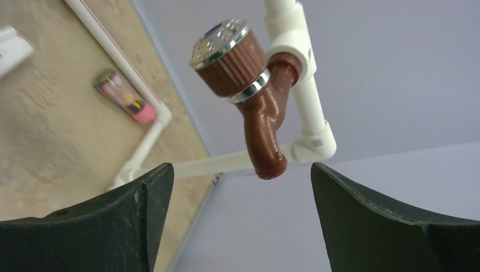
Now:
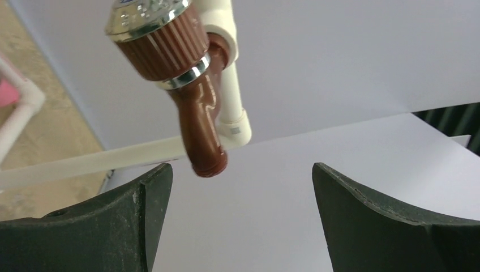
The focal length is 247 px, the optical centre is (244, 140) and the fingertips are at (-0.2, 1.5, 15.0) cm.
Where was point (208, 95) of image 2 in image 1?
[269, 107]
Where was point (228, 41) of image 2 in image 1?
[299, 58]
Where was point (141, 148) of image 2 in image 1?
[234, 157]
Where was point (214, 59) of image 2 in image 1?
[283, 75]
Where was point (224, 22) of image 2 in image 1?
[295, 41]
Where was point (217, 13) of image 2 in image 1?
[290, 34]
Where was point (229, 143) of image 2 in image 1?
[312, 156]
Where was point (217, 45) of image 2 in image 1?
[287, 62]
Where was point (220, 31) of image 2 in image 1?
[290, 49]
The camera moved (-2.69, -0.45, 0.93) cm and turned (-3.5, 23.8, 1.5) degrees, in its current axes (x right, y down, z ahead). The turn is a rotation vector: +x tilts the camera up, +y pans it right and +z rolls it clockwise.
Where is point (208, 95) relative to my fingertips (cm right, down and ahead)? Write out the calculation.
In image 1: (269, 107)
Lens distortion: small
Without the rotation = (269, 107) rotated by (3.5, -23.8, -1.5) degrees = (162, 90)
Shift in x = 162 − 208 = -46 px
Pixels from centre = 162 − 244 = -82 px
Depth = (focal length × move right − pixels from centre × move ahead) ÷ shift = (247 × (-2.69) − (-82) × 0.93) ÷ (-46) = (-664.43 − (-76.26)) ÷ (-46) = -588.17 ÷ (-46) = 12.8 cm
Right of the camera = (x − centre x) × depth ÷ focal length = (208 − 244) × 12.8 ÷ 247 = -1.9 cm
Down from the camera = (y − centre y) × depth ÷ focal length = (95 − 140) × 12.8 ÷ 247 = -2.3 cm
Offset = (right, down, depth) − fingertips = (-1.9, -2.3, 12.8) − (-0.2, 1.5, 15.0) = (-1.7, -3.8, -2.2) cm
Would closing now pinch that exact spot? no
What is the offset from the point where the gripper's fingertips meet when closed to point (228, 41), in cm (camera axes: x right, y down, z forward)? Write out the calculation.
In image 1: (299, 58)
Lens distortion: small
Without the rotation = (299, 58) rotated by (3.5, -23.8, -1.5) degrees = (192, 41)
Shift in x = 192 − 228 = -36 px
Pixels from centre = 192 − 244 = -52 px
Depth = (focal length × move right − pixels from centre × move ahead) ÷ shift = (247 × (-2.69) − (-52) × 0.93) ÷ (-36) = (-664.43 − (-48.36)) ÷ (-36) = -616.07 ÷ (-36) = 17.1 cm
Right of the camera = (x − centre x) × depth ÷ focal length = (228 − 244) × 17.1 ÷ 247 = -1.1 cm
Down from the camera = (y − centre y) × depth ÷ focal length = (41 − 140) × 17.1 ÷ 247 = -6.9 cm
Offset = (right, down, depth) − fingertips = (-1.1, -6.9, 17.1) − (-0.2, 1.5, 15.0) = (-0.9, -8.4, 2.1) cm
Would closing now pinch that exact spot? no
